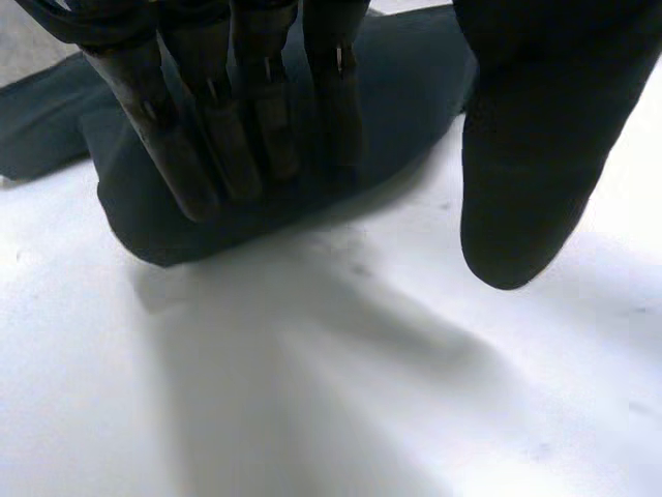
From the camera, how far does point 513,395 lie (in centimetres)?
23.6

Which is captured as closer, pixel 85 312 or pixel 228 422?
pixel 228 422

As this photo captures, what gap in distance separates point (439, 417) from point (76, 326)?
270 millimetres

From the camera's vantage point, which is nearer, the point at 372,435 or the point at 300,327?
the point at 372,435

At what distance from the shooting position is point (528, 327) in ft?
0.848

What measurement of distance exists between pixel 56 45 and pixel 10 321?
49.1 centimetres

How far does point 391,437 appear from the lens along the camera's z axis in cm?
22.8

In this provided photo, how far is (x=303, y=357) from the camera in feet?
0.864

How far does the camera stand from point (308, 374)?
0.841 feet

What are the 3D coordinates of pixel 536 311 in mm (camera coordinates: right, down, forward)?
(131, 38, 259)

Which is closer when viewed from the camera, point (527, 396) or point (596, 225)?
point (527, 396)

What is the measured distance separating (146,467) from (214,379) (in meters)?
0.061

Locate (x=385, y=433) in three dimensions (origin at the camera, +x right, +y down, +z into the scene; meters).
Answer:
(0.030, 0.103, 0.229)

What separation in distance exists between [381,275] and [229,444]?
146 millimetres

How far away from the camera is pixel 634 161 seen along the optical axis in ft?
1.040

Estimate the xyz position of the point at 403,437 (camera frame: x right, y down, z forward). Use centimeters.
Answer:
(4.0, 10.4, 22.8)

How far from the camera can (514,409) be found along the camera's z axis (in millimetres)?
231

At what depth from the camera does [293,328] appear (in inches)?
10.90

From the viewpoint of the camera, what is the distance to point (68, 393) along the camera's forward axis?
27.4 cm

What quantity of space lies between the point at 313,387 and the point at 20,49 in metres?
0.664

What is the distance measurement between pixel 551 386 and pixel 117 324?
297mm
